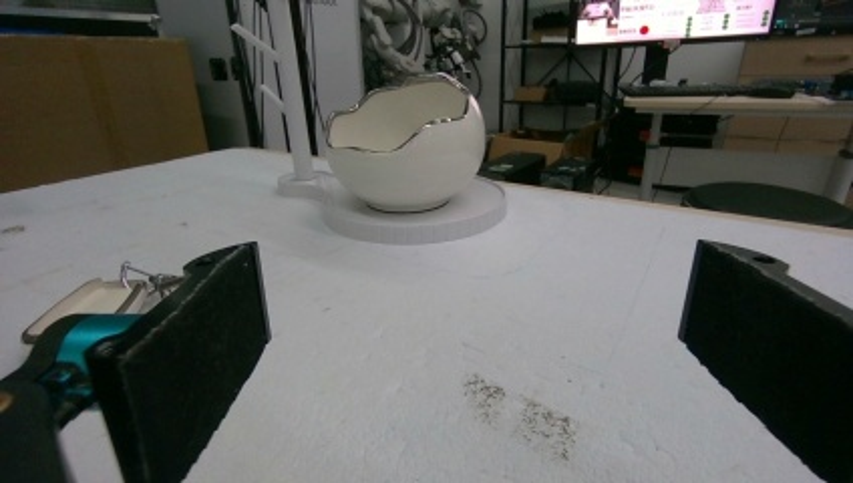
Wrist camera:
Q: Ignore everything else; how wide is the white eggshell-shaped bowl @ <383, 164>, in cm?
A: About 12.1 centimeters across.
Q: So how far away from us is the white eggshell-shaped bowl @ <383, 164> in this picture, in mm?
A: That's 316 millimeters.
